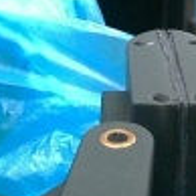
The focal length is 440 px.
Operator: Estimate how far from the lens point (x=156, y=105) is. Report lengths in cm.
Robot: 8.1
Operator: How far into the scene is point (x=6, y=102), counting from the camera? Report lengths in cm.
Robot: 15.2
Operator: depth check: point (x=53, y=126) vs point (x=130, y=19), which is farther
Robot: point (x=130, y=19)
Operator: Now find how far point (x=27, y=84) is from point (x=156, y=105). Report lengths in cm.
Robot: 8.0
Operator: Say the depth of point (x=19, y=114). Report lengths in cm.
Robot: 15.1
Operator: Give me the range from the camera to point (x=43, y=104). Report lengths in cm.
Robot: 15.0
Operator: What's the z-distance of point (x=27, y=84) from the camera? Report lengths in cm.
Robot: 15.2
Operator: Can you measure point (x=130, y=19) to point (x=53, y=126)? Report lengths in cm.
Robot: 149.3
